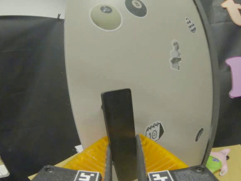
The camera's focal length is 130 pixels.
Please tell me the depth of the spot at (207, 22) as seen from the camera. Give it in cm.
approx. 27.3 cm

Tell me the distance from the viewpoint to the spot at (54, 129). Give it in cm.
approx. 104.0 cm

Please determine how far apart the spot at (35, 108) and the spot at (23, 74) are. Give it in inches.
approx. 13.3 in

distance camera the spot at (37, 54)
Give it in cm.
approx. 94.2 cm

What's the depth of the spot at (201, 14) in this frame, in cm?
approx. 27.0 cm

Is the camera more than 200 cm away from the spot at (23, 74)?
no

